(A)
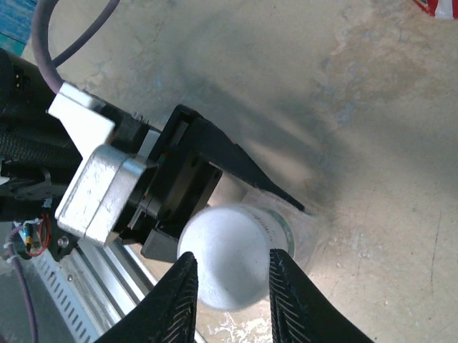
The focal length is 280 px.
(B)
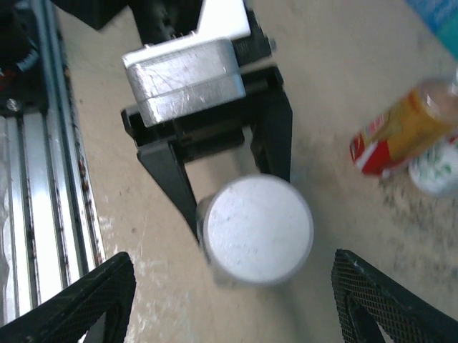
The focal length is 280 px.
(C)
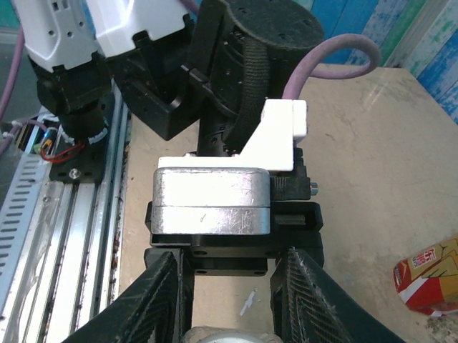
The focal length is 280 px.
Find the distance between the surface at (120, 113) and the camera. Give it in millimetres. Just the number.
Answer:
499
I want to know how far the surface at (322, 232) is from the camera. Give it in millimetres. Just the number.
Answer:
412
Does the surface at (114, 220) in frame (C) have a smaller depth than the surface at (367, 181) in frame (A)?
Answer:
Nope
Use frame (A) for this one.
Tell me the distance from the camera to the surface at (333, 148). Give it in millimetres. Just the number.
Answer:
247
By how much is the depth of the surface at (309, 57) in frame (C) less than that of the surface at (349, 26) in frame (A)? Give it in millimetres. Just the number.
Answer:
129
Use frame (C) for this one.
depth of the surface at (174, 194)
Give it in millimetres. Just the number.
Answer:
95
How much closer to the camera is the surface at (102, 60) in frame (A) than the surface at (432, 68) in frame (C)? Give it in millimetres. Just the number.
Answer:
307
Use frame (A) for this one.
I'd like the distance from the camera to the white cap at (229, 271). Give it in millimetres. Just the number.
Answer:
100
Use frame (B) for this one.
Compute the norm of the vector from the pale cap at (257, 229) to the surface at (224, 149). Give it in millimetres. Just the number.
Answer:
126
